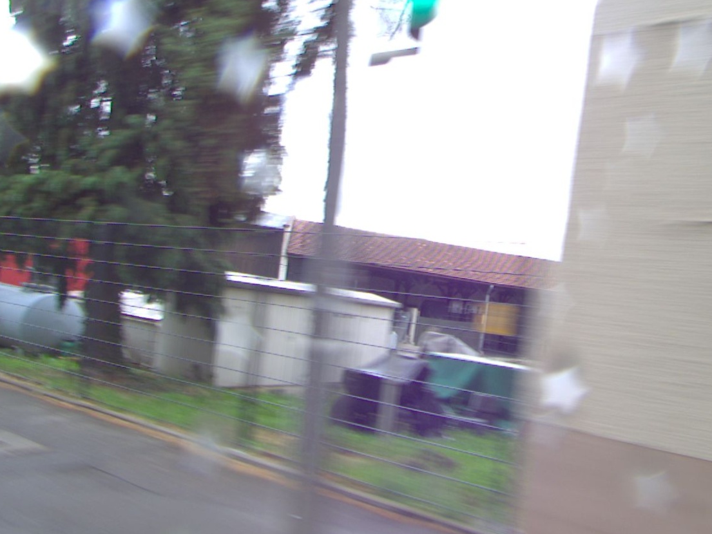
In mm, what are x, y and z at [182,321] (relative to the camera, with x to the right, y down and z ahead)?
(-2858, 898, 11029)

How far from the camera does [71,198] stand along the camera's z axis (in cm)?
868

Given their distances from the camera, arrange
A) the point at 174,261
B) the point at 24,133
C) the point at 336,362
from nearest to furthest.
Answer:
the point at 336,362 → the point at 174,261 → the point at 24,133

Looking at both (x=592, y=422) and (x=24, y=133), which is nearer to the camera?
(x=592, y=422)

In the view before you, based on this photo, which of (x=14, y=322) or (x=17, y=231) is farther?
(x=14, y=322)

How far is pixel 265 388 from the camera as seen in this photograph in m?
12.7

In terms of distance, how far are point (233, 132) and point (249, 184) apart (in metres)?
0.61

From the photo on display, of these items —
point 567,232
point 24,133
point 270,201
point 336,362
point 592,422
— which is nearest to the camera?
point 336,362

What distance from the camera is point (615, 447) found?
353 centimetres

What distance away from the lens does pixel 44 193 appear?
8.60 meters

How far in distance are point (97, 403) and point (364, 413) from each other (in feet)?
11.9

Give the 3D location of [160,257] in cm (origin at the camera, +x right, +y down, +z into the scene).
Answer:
(-249, -8, 867)

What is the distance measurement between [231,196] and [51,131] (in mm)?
3278

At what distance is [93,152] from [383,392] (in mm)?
4907

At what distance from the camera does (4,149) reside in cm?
1042

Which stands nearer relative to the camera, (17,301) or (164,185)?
(164,185)

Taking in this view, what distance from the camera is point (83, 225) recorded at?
817 centimetres

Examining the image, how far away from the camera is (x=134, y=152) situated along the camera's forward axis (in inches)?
363

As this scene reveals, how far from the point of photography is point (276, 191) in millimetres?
8243

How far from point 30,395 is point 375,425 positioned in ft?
14.1

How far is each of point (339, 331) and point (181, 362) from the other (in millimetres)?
10389

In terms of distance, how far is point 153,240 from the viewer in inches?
339

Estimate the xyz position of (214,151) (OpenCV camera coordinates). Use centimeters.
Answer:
(-139, -109, 674)
